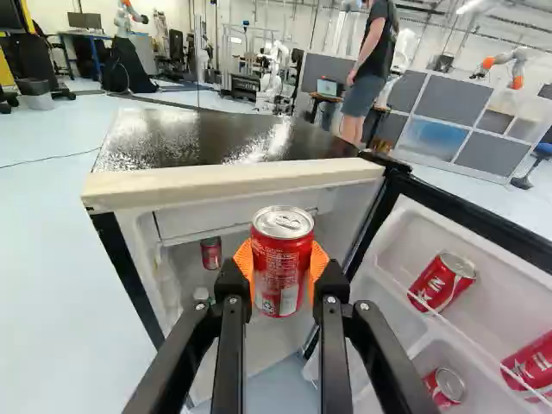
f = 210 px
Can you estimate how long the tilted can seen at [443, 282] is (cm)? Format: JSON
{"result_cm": 10.7}
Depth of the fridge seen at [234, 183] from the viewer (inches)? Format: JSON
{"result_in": 10.4}
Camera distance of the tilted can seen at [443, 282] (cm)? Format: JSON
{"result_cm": 30.9}
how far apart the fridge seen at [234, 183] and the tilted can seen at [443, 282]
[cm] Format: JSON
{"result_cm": 33.7}
